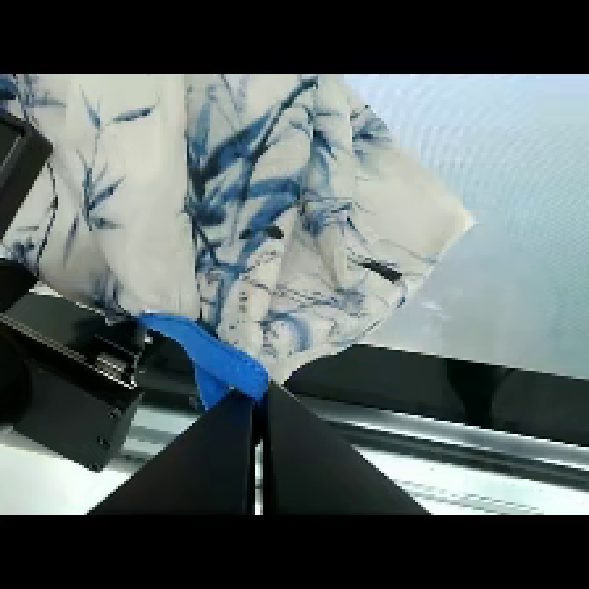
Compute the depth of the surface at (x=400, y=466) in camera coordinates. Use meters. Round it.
0.36m.
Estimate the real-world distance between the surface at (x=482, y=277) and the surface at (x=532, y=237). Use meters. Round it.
0.03m.
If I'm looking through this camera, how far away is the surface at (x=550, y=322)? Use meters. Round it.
0.33m.
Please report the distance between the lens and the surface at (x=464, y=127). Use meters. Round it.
0.32m.
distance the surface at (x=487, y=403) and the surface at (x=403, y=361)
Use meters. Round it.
0.05m.
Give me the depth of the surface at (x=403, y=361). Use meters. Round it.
0.35m.
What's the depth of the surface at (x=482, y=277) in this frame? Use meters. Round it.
0.33m.
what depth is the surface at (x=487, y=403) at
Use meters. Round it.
0.34m.
